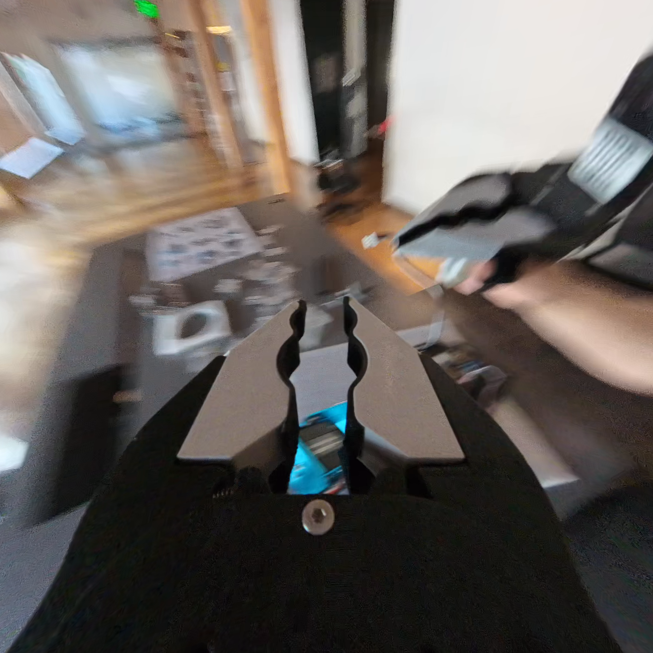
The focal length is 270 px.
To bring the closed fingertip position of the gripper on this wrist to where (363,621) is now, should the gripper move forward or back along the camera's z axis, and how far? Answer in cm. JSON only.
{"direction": "back", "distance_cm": 11.4}

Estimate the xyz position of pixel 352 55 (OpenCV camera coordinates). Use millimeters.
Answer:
(424, -4472, 4528)

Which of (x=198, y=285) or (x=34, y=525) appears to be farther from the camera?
(x=198, y=285)

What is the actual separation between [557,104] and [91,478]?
9.382ft

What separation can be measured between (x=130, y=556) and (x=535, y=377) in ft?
1.689

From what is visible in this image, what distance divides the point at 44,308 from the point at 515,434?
145.87 inches

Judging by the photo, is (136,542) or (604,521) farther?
(604,521)

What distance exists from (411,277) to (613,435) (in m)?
2.155

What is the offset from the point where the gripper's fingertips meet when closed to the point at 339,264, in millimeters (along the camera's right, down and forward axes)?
(34, -147, 557)

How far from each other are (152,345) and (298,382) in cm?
32.9

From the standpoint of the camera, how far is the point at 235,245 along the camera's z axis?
2.737 ft

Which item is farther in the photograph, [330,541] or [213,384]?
[213,384]

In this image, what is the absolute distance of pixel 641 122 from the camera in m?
0.162

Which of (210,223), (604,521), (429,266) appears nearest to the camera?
(604,521)

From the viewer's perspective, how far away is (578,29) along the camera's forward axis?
5.232 ft

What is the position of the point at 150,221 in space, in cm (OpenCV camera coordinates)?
(-249.0, -148.7, 388.3)

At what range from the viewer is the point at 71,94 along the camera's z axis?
4971 millimetres

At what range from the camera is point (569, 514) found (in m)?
0.295

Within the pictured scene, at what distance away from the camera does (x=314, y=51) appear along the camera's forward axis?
4245mm

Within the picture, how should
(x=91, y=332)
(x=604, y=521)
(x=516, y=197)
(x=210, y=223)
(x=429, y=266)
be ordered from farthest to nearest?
(x=429, y=266) > (x=210, y=223) > (x=91, y=332) > (x=604, y=521) > (x=516, y=197)

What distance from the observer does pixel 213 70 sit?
3742mm

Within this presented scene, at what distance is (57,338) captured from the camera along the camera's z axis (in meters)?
0.604

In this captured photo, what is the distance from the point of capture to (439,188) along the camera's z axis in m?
2.893

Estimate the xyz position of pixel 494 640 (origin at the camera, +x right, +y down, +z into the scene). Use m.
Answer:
(0.023, 0.043, 0.038)

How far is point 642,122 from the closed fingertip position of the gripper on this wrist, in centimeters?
21.4

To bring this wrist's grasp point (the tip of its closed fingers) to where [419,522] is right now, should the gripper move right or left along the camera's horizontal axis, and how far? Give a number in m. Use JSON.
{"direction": "right", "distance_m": 0.017}

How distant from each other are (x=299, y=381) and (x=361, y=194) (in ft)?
13.852
